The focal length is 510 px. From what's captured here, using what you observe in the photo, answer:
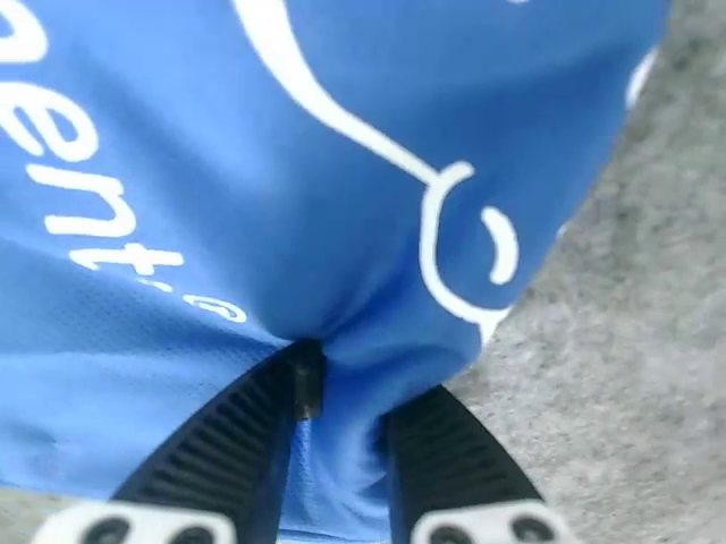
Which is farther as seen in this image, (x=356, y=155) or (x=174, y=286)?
(x=174, y=286)

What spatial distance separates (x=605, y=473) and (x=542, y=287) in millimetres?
86

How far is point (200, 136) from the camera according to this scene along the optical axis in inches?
3.38

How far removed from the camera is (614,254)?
4.08 inches

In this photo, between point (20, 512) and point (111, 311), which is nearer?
point (111, 311)

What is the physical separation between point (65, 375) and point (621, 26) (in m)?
0.136

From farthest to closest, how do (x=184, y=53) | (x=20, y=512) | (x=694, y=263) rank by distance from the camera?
(x=20, y=512), (x=694, y=263), (x=184, y=53)

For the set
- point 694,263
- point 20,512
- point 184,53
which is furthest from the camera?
point 20,512

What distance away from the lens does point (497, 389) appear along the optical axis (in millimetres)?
133

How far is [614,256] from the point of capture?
0.104 metres

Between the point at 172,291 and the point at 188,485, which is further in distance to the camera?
the point at 172,291

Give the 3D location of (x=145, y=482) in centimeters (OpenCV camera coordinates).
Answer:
(-3.7, 3.4, 8.2)

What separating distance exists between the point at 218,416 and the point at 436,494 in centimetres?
4.4

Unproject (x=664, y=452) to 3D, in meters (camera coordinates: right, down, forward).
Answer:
(0.086, 0.054, 0.152)

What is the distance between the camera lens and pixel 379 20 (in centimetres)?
7.1

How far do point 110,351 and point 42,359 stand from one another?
0.017 meters

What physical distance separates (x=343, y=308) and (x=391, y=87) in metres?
0.050

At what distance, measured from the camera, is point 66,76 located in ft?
0.263

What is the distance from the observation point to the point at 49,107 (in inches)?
3.28

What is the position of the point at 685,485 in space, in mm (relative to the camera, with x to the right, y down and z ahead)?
(101, 69, 165)

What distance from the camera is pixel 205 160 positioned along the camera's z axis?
89 millimetres

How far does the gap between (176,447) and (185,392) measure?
4.2 centimetres

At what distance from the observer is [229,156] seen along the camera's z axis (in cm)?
8.8
